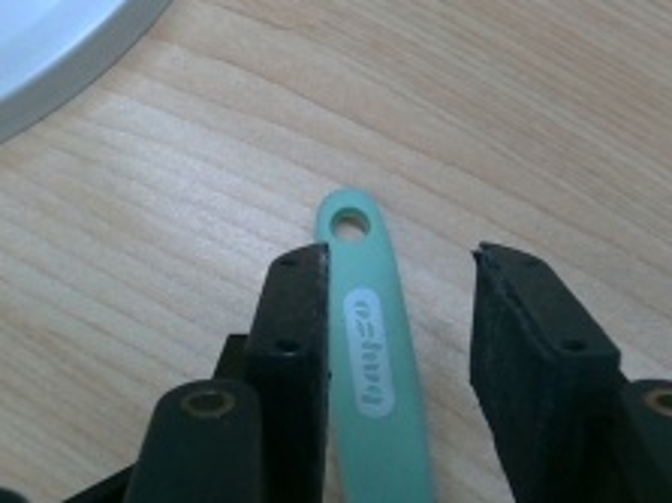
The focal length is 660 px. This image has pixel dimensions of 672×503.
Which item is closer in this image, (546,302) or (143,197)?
(546,302)

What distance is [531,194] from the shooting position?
0.142 m

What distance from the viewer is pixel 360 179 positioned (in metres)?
0.144

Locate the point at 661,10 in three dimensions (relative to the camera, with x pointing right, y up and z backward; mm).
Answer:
(78, 58, -155)

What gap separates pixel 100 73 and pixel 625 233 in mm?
123

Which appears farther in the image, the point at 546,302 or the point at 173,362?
the point at 173,362

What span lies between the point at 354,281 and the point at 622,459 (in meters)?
0.073

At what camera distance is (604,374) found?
71 mm

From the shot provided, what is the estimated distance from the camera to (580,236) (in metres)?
0.138

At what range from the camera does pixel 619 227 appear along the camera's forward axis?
13.9 cm

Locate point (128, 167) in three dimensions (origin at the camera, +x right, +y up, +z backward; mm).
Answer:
(-46, 19, -146)

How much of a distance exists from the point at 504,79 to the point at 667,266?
0.179ft

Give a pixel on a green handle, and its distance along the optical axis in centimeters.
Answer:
(375,393), 12.4 centimeters

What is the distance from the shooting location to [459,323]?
0.438 feet

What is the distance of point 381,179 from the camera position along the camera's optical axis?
14.4 cm

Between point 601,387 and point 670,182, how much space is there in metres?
0.088

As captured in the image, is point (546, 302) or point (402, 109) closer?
point (546, 302)

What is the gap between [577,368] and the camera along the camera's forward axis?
0.233ft
